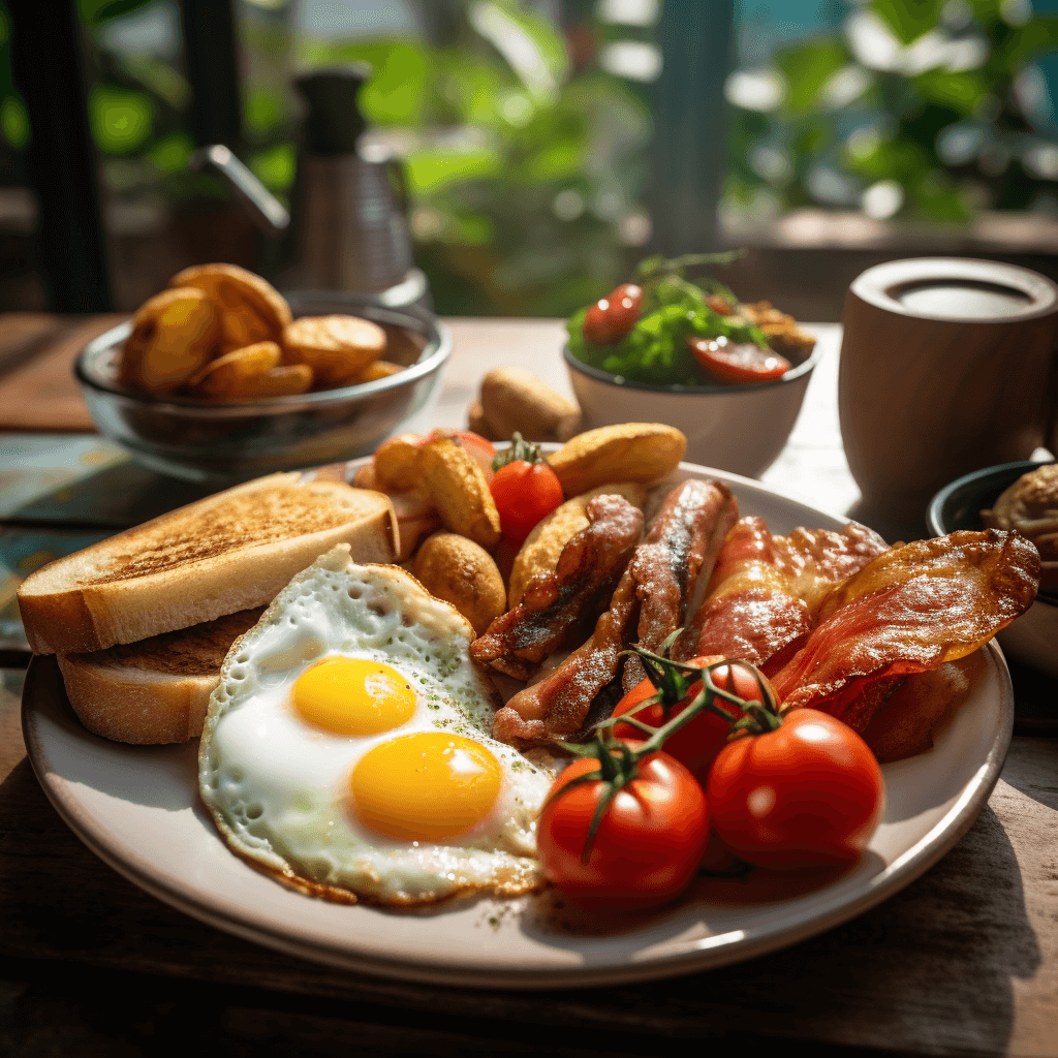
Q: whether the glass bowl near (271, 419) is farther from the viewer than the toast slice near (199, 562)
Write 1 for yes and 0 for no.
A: 1
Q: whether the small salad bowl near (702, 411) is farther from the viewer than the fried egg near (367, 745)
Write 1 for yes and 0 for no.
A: 1
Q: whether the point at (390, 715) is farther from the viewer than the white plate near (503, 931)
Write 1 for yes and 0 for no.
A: 1
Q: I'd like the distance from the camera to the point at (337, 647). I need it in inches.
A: 17.0in.
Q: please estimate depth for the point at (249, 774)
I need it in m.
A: 0.395m.
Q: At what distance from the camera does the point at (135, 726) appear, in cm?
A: 40.9cm.
